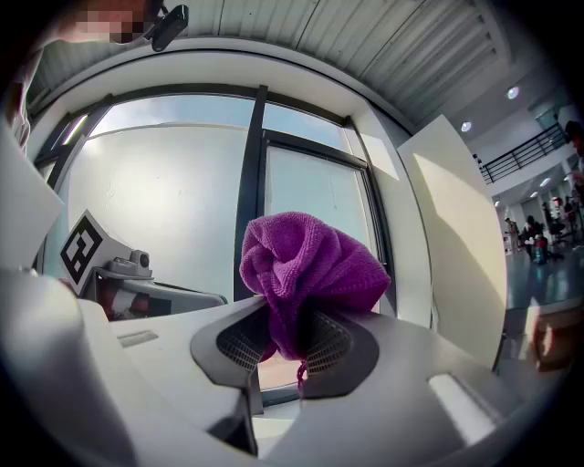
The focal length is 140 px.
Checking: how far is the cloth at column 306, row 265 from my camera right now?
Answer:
7.7 cm
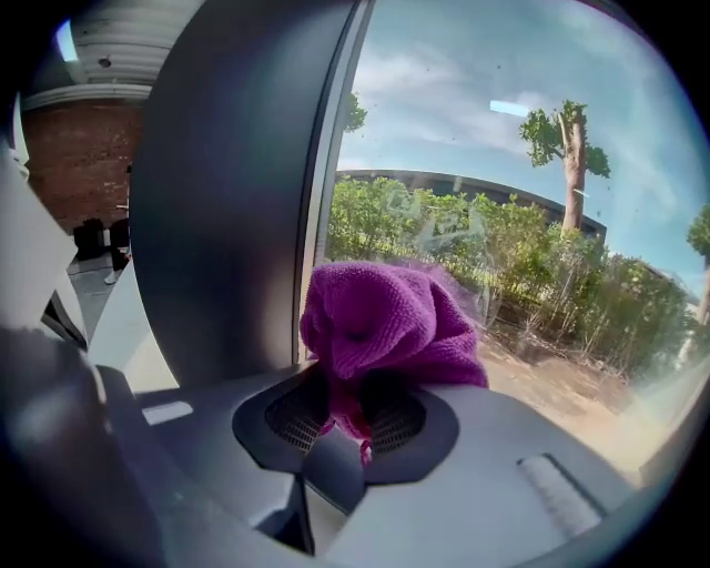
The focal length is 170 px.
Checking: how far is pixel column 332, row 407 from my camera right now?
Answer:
9.2 cm
